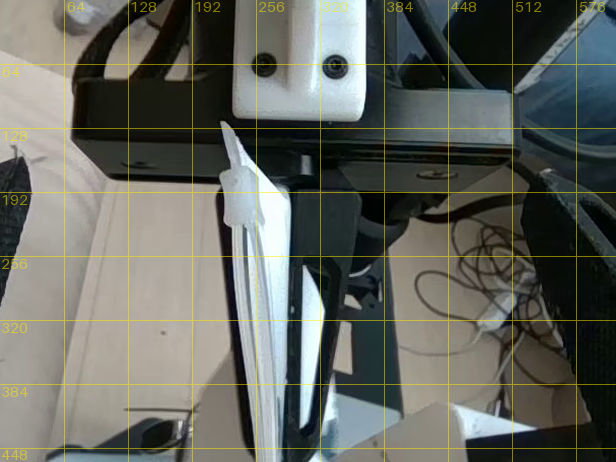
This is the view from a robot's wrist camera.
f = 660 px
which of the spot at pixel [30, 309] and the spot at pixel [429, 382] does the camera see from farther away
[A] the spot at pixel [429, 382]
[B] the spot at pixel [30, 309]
A
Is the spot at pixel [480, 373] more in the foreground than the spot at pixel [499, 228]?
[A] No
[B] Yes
B
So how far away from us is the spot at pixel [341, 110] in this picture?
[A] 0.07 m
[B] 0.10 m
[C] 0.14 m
C
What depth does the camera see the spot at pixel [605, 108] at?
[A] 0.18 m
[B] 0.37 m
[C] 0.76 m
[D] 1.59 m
D
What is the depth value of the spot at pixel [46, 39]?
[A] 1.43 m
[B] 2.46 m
A
